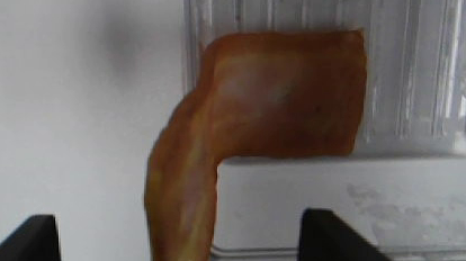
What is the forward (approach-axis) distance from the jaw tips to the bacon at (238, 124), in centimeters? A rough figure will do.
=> 7
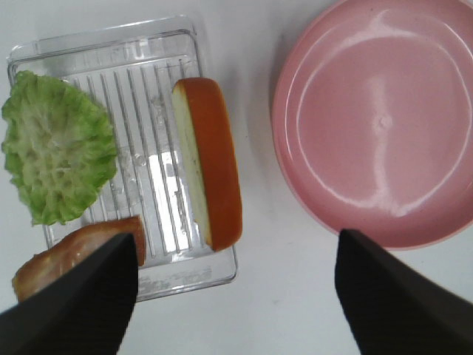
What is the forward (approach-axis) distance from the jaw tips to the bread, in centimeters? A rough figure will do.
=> 7
